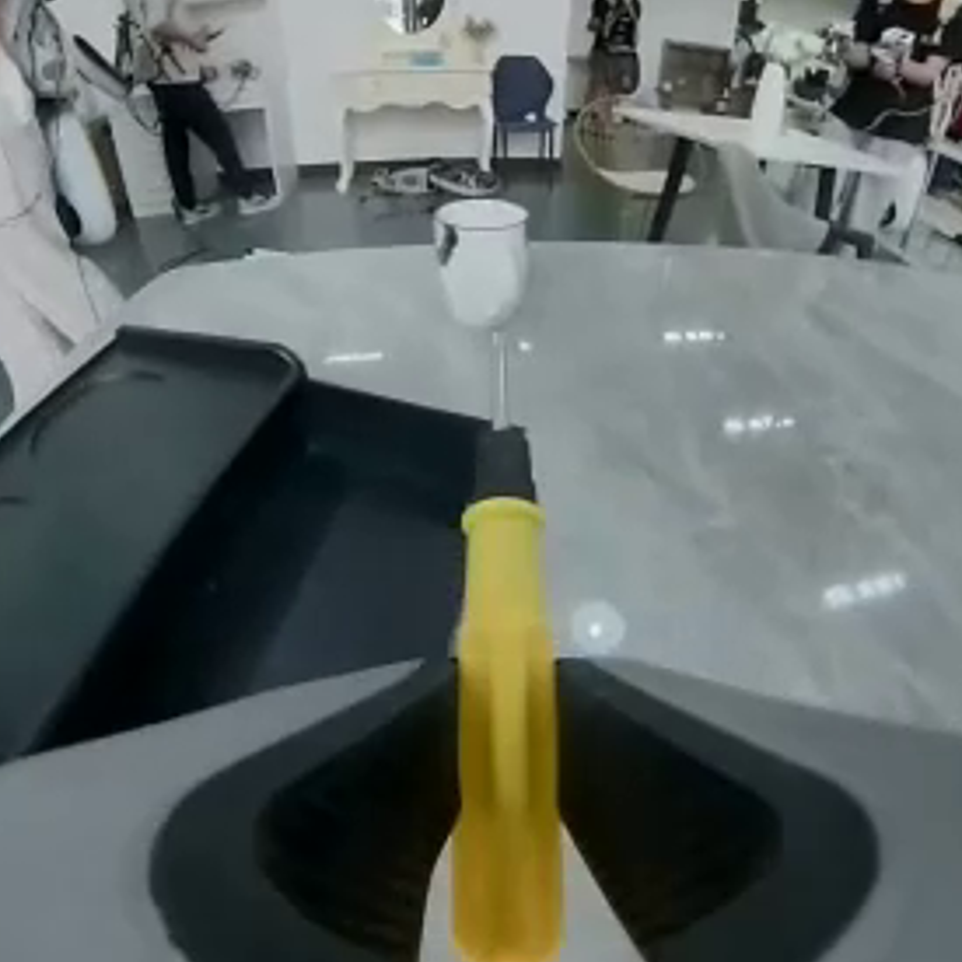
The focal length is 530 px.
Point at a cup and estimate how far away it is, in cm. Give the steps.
Location: (477, 260)
Edges: (443, 266), (530, 260)
Span in pixels = √((530 − 443)² + (266 − 260)²) = 87 px
Actual span ≈ 7.0 cm
Depth = focal length × actual span / span in pixels = 530 × 7.0 / 87 = 42.6 cm
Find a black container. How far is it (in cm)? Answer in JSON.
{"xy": [138, 540], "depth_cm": 20.0}
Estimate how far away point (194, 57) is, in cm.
231.9
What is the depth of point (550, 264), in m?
0.566
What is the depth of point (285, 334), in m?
0.450
